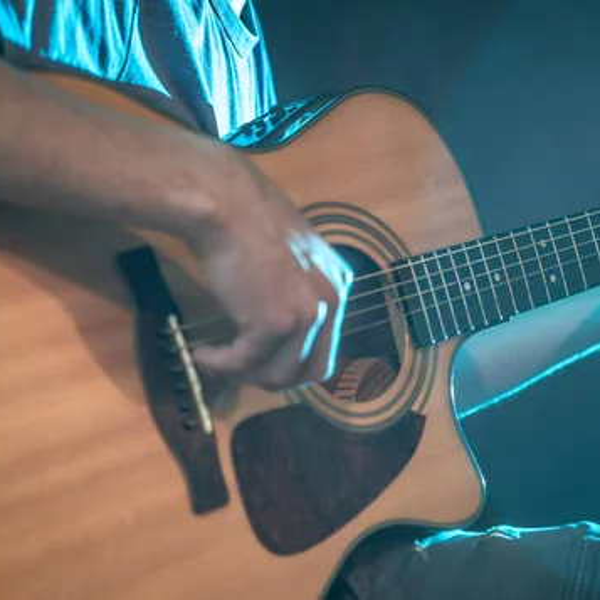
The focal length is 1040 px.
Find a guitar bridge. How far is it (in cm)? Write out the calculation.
Position in the image: (172, 382)
Opposite edges: (135, 251), (212, 510)
Span in pixels = √((212 - 135)² + (510 - 251)²) = 270 px
Physical span ≈ 15.6 cm
Depth = focal length × physical span / span in pixels = 1040 × 15.6 / 270 = 60.1 cm
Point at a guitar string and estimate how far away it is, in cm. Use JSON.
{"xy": [535, 242], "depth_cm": 74.6}
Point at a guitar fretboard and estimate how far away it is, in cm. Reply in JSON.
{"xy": [575, 252], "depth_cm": 76.2}
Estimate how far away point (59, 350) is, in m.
0.581
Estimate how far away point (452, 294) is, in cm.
70.9
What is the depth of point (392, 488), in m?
0.667
